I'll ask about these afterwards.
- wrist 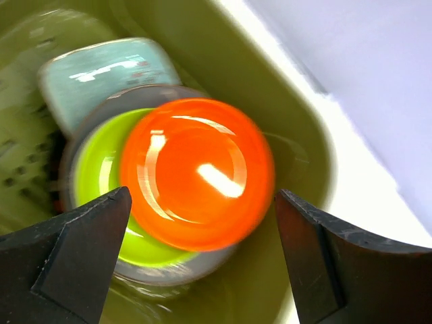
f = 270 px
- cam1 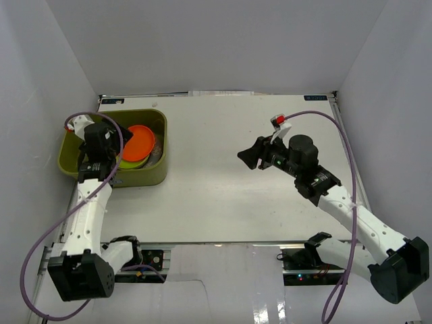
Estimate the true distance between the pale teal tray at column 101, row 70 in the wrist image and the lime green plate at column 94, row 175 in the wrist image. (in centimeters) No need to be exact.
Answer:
Roughly 12 centimetres in a straight line.
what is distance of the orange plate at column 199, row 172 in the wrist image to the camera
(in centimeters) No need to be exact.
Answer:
Somewhere near 26 centimetres.
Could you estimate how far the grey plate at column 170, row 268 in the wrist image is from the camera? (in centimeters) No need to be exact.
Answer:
The grey plate at column 170, row 268 in the wrist image sits about 27 centimetres away.
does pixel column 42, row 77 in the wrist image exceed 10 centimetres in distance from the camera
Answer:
yes
